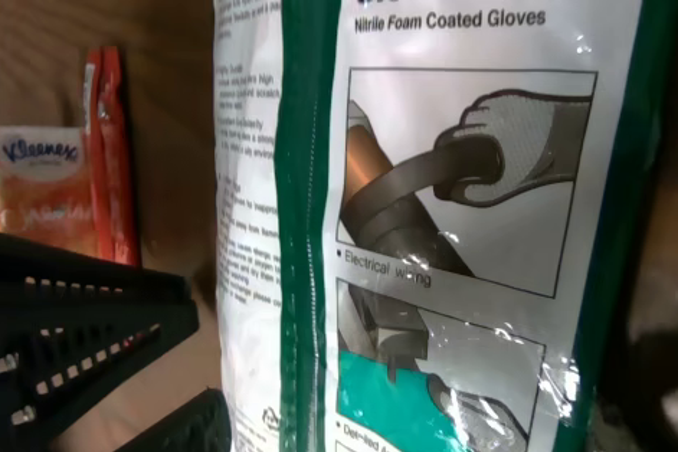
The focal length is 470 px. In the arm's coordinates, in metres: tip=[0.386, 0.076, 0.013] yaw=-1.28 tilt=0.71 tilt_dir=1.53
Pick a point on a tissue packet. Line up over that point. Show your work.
Tissue packet: pixel (25, 159)
Spot straight below the gripper: (429, 403)
Gap right in the picture ≈ -0.221 m
Gap up in the picture ≈ 0.052 m
Picture right, in the arm's axes = (cos(yaw), sin(yaw)) = (cos(-1.28), sin(-1.28)) = (0.287, -0.958)
Picture up, in the arm's axes = (-sin(yaw), cos(yaw)) = (0.958, 0.287)
Move = gap right · picture right + gap up · picture up = -0.221 · (0.287, -0.958) + 0.052 · (0.958, 0.287) = (-0.014, 0.227) m
Goal = tip + move = (0.386, 0.076) + (-0.014, 0.227) = (0.372, 0.303) m
Length of the move = √((-0.014)² + 0.227²) = 0.227 m
Lined up before the move (within 0.02 m)? 0.227 ≥ 0.02, so no
